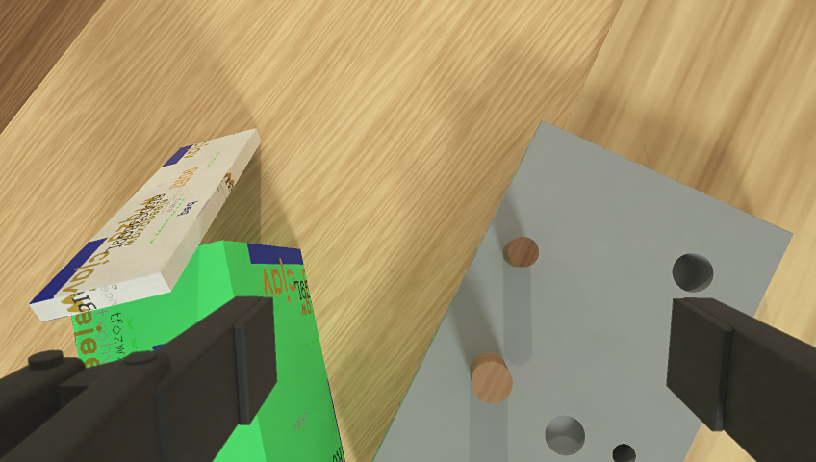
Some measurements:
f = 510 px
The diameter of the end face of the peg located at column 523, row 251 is 1.1 cm.
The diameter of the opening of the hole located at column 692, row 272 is 1.6 cm.
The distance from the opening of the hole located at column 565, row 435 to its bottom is 0.6 cm.
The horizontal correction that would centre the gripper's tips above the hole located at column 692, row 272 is 9.3 cm.
